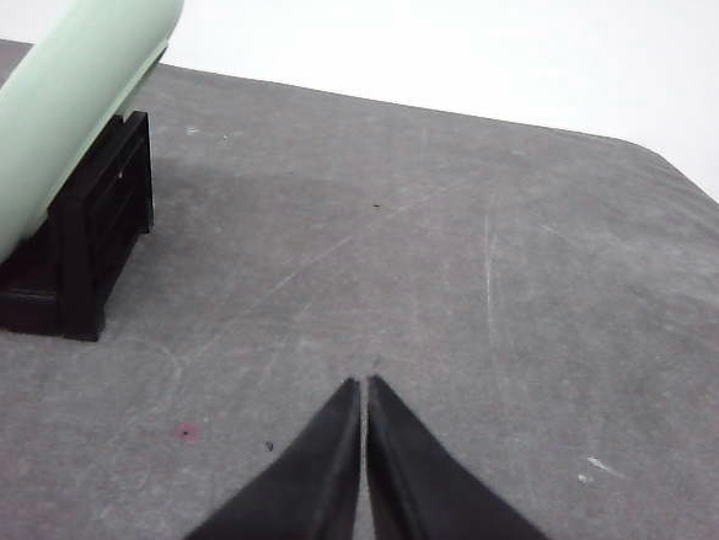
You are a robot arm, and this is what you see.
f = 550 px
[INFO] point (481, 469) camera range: 256 mm
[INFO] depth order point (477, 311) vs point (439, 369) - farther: point (477, 311)
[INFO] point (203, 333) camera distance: 298 mm
